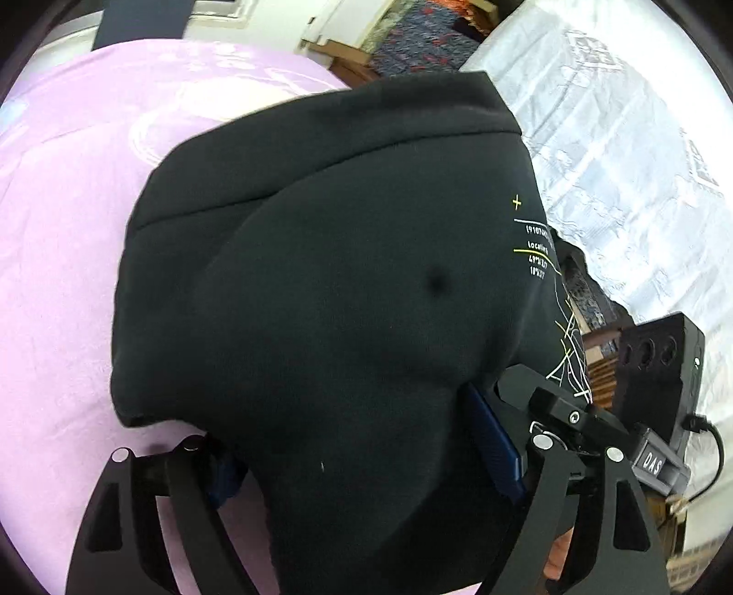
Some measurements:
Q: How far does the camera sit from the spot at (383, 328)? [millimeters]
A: The depth of the spot at (383, 328) is 91 mm.
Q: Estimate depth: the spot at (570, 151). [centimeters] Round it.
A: Looking through the camera, the spot at (570, 151) is about 50 cm away.
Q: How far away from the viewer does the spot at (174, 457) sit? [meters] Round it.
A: The spot at (174, 457) sits 0.06 m from the camera.
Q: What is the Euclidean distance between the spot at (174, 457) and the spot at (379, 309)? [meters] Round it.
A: distance from the spot at (174, 457) to the spot at (379, 309) is roughly 0.08 m
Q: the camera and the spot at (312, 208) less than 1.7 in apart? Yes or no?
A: no
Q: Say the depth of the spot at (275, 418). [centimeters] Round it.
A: In camera coordinates, the spot at (275, 418) has a depth of 8 cm.
